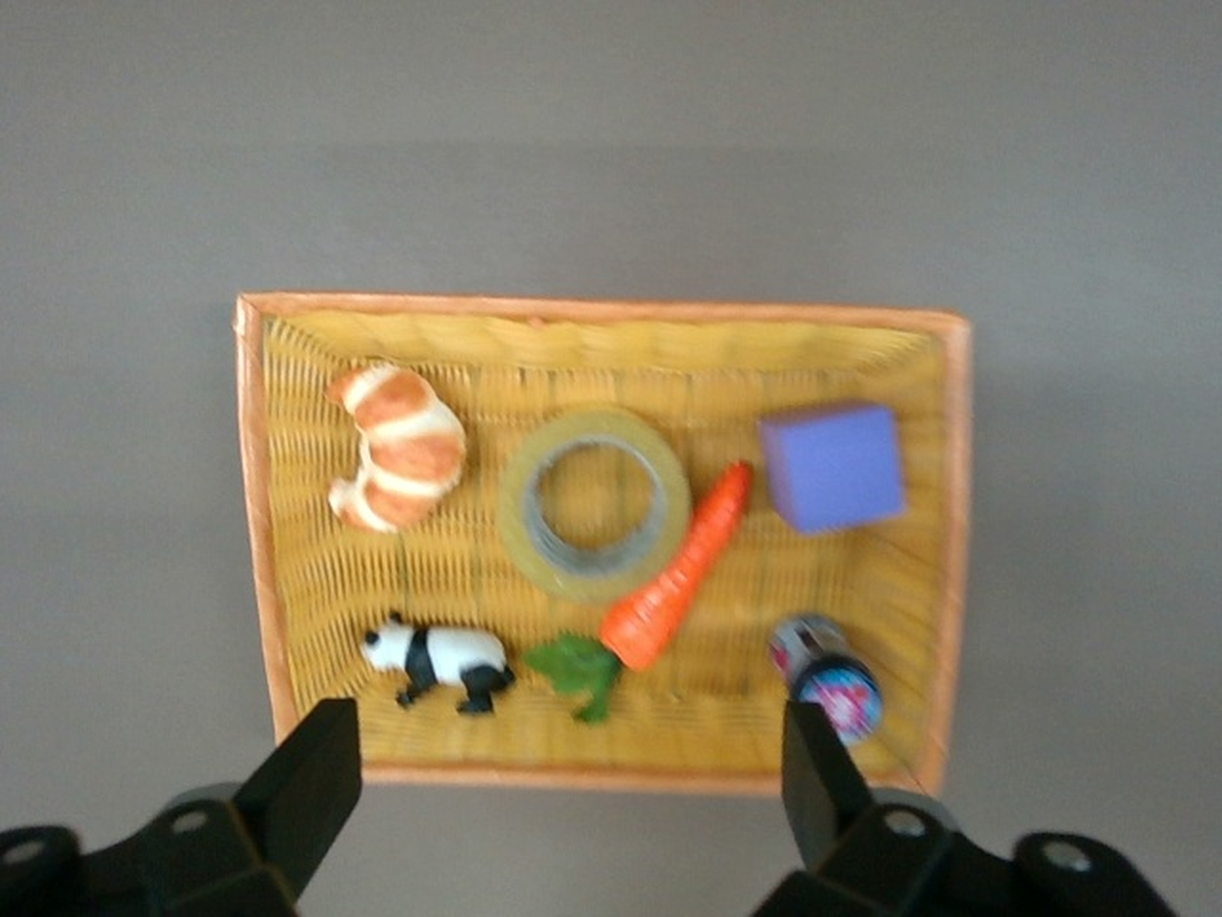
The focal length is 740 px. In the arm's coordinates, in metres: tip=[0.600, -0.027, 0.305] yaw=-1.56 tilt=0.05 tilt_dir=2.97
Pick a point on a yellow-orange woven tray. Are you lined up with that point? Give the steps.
Yellow-orange woven tray: pixel (697, 367)
Going straight down, the gripper lands at: (605, 499)
Error right in the image ≈ 0.059 m
Error up in the image ≈ 0.082 m
Image right, in the arm's axes = (cos(yaw), sin(yaw)) = (cos(-1.56), sin(-1.56)) = (0.011, -1.000)
Image up, in the arm's axes = (-sin(yaw), cos(yaw)) = (1.000, 0.011)
Move = error right × image right + error up × image up = 0.059 × (0.011, -1.000) + 0.082 × (1.000, 0.011) = (0.083, -0.058) m
Target = tip + move = (0.600, -0.027) + (0.083, -0.058) = (0.683, -0.085) m
Length of the move = √(0.083² + (-0.058)²) = 0.101 m
Lined up (within 0.02 m)? 0.101 ≥ 0.02, so no
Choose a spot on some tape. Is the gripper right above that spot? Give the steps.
Tape: pixel (583, 574)
Going straight down, the gripper lands at: (605, 499)
Error right in the image ≈ -0.013 m
Error up in the image ≈ -0.035 m
Image right, in the arm's axes = (cos(yaw), sin(yaw)) = (cos(-1.56), sin(-1.56)) = (0.011, -1.000)
Image up, in the arm's axes = (-sin(yaw), cos(yaw)) = (1.000, 0.011)
Move = error right × image right + error up × image up = -0.013 × (0.011, -1.000) + (-0.035) × (1.000, 0.011) = (-0.035, 0.013) m
Target = tip + move = (0.600, -0.027) + (-0.035, 0.013) = (0.565, -0.014) m
Length of the move = √((-0.035)² + 0.013²) = 0.037 m
Lined up (within 0.02 m)? 0.037 ≥ 0.02, so no
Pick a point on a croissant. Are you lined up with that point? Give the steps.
Croissant: pixel (413, 440)
Going straight down, the gripper lands at: (605, 499)
Error right in the image ≈ -0.106 m
Error up in the image ≈ 0.046 m
Image right, in the arm's axes = (cos(yaw), sin(yaw)) = (cos(-1.56), sin(-1.56)) = (0.011, -1.000)
Image up, in the arm's axes = (-sin(yaw), cos(yaw)) = (1.000, 0.011)
Move = error right × image right + error up × image up = -0.106 × (0.011, -1.000) + 0.046 × (1.000, 0.011) = (0.045, 0.107) m
Target = tip + move = (0.600, -0.027) + (0.045, 0.107) = (0.645, 0.080) m
Length of the move = √(0.045² + 0.107²) = 0.116 m
Lined up (within 0.02 m)? 0.116 ≥ 0.02, so no
